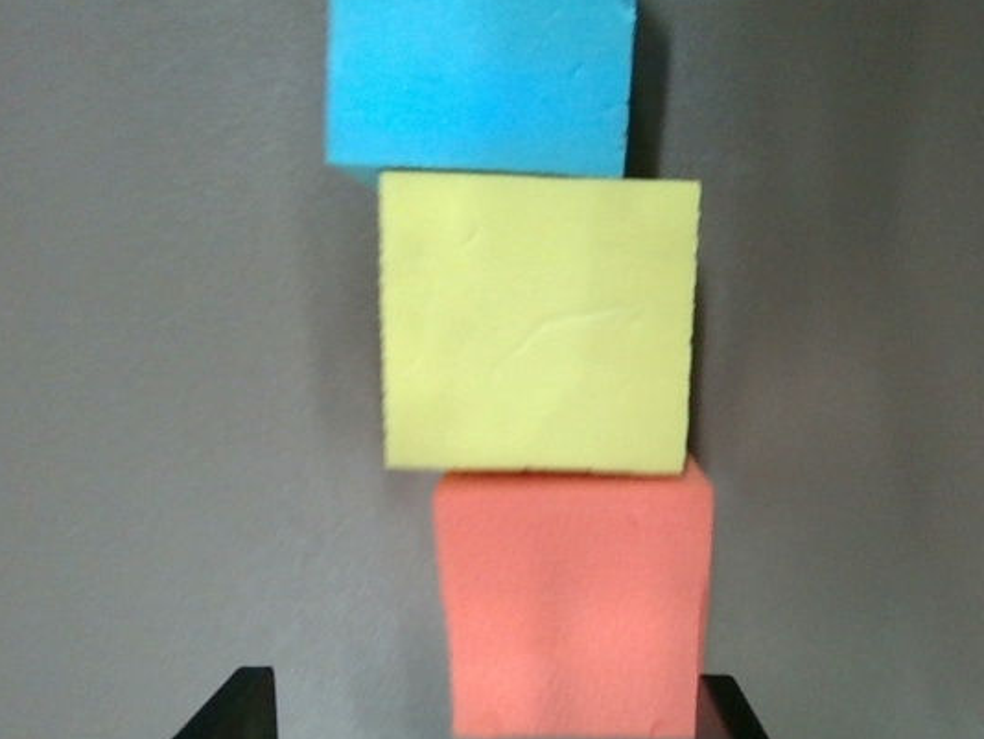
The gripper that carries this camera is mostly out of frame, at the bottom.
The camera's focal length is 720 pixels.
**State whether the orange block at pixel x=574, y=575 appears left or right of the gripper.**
Relative to my fingers, the orange block at pixel x=574, y=575 is on my right.

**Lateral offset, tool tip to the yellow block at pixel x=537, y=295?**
Relative to the jaws, the side-to-side position of the yellow block at pixel x=537, y=295 is 0.4 in to the right.

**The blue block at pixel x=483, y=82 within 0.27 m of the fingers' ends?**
Yes.

